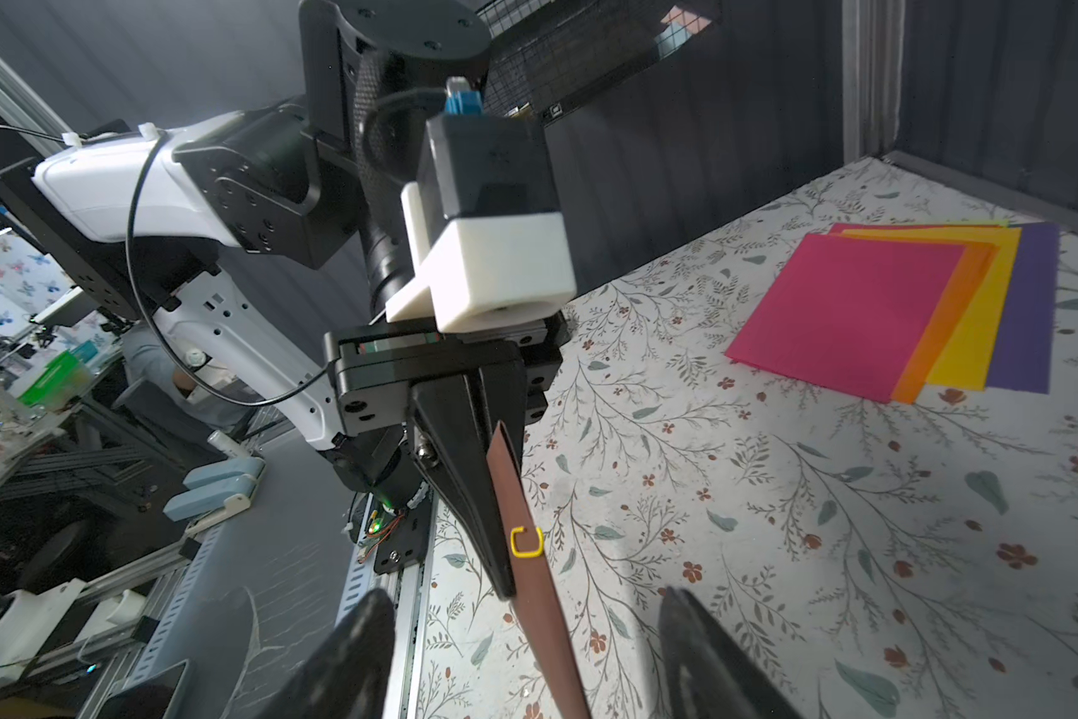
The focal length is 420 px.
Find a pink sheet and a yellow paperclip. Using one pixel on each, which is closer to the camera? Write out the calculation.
Pink sheet: pixel (834, 329), depth ≈ 44.2 cm
Yellow paperclip: pixel (534, 553), depth ≈ 13.7 cm
Depths: 13.7 < 44.2
Closer to the camera: yellow paperclip
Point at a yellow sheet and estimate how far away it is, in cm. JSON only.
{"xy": [960, 369], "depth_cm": 36.1}
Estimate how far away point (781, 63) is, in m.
0.59
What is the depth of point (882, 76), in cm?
57.9
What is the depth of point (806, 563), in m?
0.32
